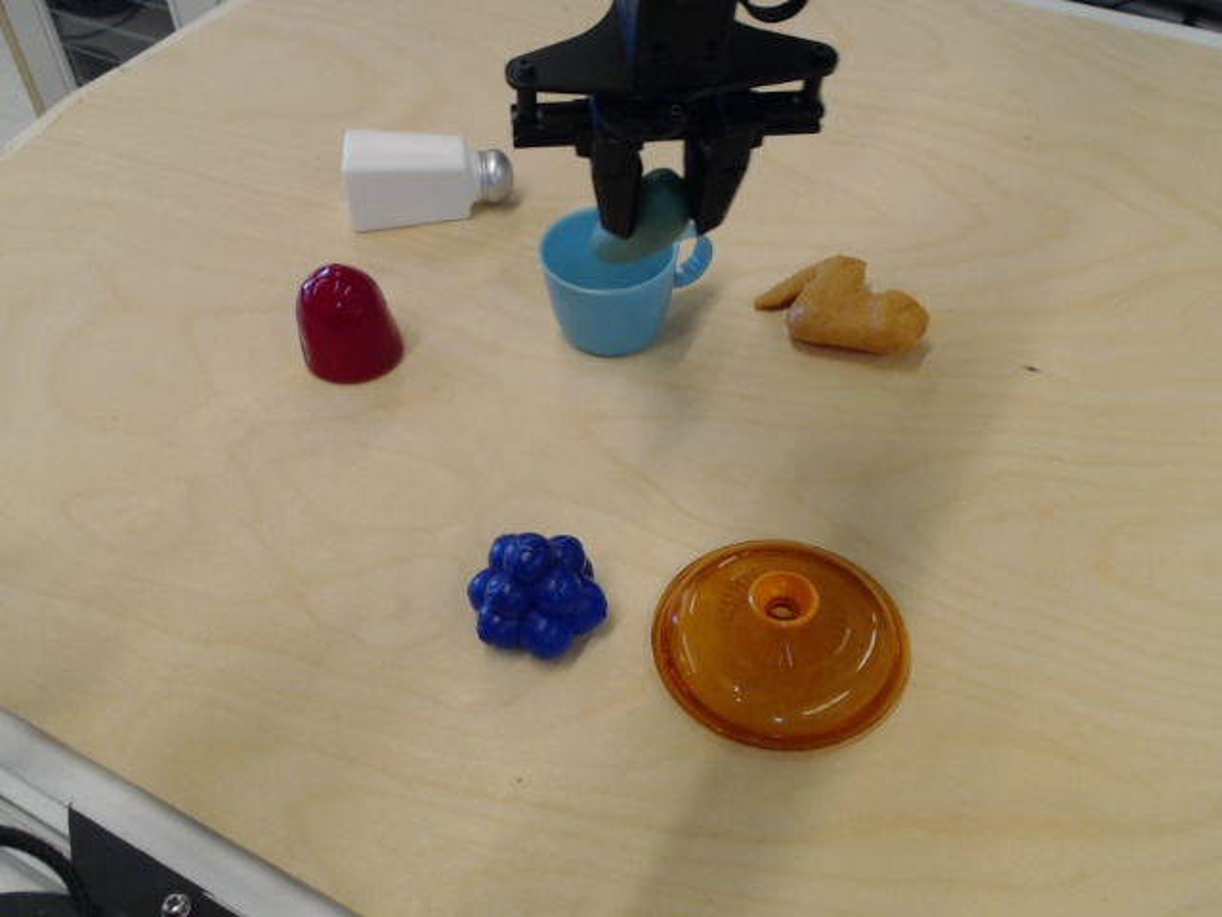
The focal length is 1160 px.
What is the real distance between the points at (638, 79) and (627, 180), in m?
0.04
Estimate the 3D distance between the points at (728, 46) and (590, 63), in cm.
4.3
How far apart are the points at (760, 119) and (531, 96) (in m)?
0.07
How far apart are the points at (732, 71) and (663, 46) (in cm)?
2.9
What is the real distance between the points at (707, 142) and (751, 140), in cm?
1.4
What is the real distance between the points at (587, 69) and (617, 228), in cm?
6.1
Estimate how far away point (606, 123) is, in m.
0.36
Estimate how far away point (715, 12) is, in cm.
32.8
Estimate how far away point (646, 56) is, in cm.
33.8
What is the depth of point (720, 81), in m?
0.35
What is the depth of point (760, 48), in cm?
36.1
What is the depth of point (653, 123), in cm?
37.0
